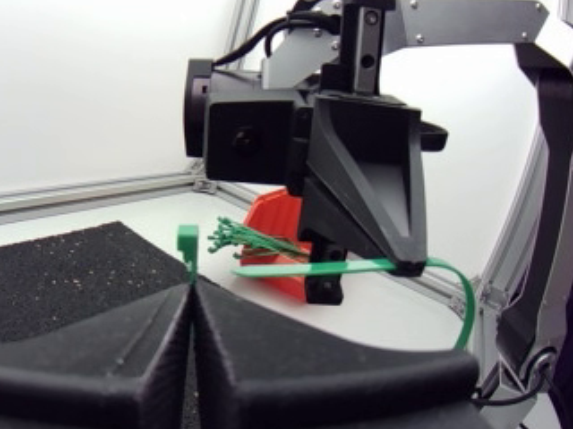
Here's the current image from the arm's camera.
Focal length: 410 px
At what distance from the camera does the point at (120,186) appear in centimeters? Number only. 73
Depth estimate for the point at (253,251), please. [centimeters] Number only. 57
Do you think the point at (287,363) or the point at (359,210) is closer to the camera? point at (287,363)
please estimate depth for the point at (54,81)
[centimeters] Number only. 54
Measure the point at (43,308) to the point at (54,81), straight line. [centimeters] Number only. 38
